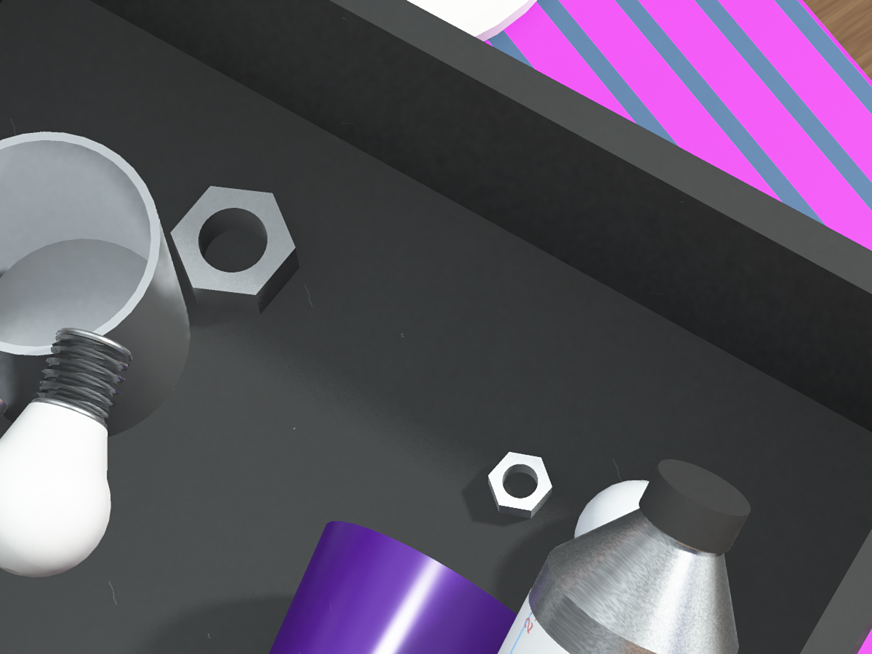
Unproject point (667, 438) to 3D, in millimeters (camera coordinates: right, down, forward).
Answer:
(80, 39, 1008)

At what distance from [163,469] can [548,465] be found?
13.4cm

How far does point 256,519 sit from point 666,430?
14.5 centimetres

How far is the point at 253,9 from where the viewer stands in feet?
3.226

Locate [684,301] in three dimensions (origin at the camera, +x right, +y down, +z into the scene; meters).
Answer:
(0.086, -0.009, 0.997)

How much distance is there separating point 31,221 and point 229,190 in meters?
0.070

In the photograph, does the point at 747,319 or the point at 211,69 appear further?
the point at 211,69

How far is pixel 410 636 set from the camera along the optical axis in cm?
89.6

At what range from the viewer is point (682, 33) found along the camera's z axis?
106.3 cm

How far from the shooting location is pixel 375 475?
1.006 metres

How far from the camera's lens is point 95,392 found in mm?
901

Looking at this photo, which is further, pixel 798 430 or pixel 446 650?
pixel 798 430

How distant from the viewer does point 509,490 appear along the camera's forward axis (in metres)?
1.003

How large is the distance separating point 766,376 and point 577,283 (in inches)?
2.93

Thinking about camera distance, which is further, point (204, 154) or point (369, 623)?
point (204, 154)

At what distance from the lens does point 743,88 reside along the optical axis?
3.461ft

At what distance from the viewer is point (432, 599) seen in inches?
35.36
